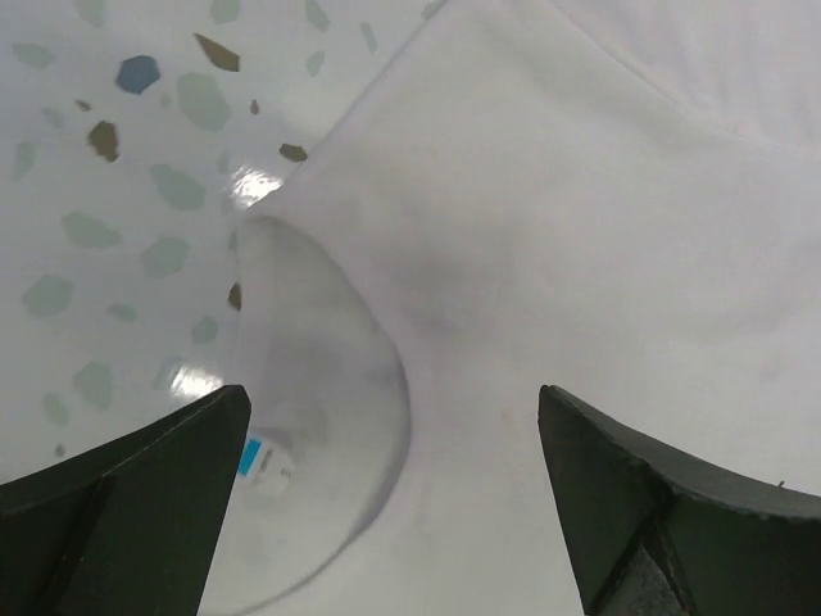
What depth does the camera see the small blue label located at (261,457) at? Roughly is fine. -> 196mm
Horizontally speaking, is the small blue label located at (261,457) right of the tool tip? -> No
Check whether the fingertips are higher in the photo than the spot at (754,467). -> Yes
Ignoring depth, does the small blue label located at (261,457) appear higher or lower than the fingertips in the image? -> Lower
